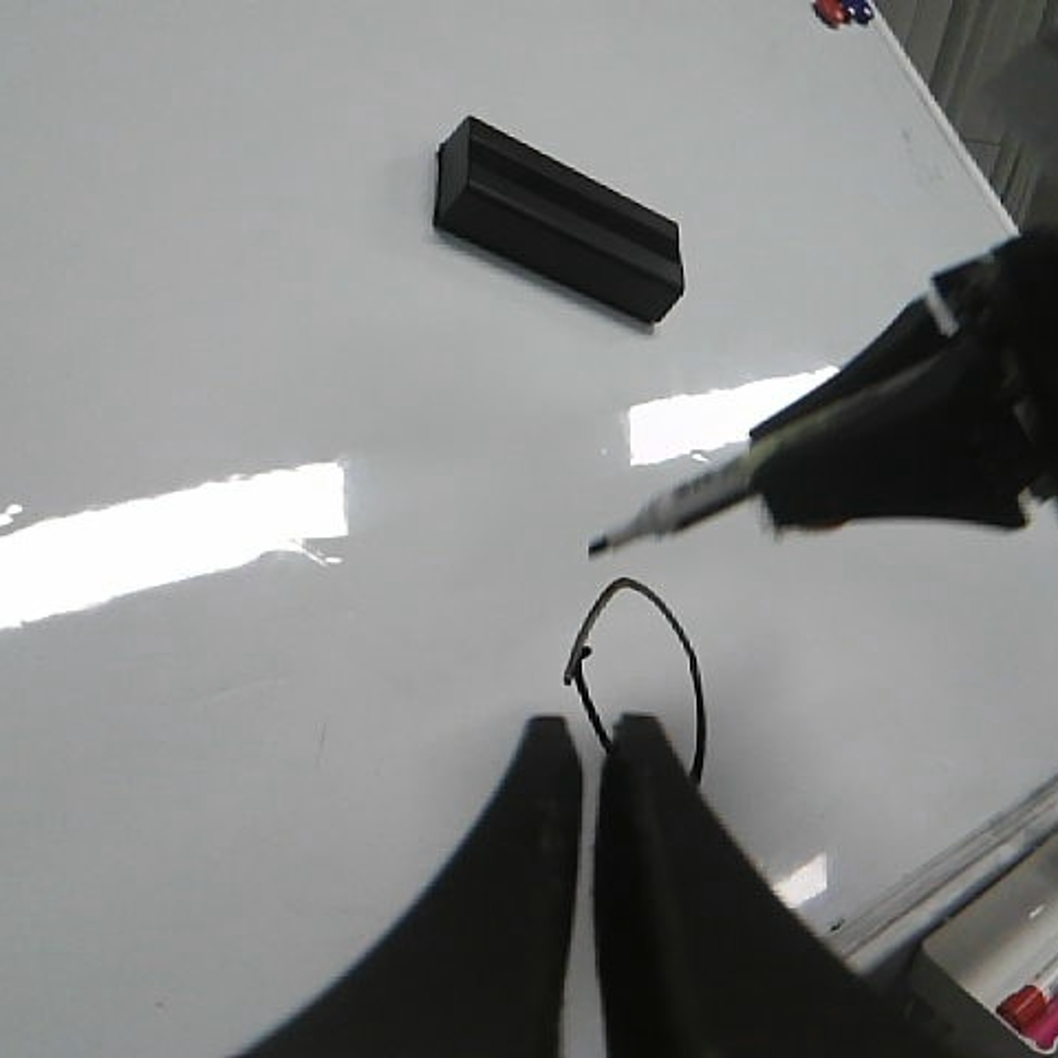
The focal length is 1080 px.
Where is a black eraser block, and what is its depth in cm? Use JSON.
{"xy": [558, 214], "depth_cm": 48.2}
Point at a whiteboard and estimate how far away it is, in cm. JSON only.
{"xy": [155, 331], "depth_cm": 36.1}
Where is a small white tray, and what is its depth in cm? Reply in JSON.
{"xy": [1056, 957], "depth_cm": 65.8}
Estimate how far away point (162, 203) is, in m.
0.389
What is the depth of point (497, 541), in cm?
40.5
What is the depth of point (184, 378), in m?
0.359
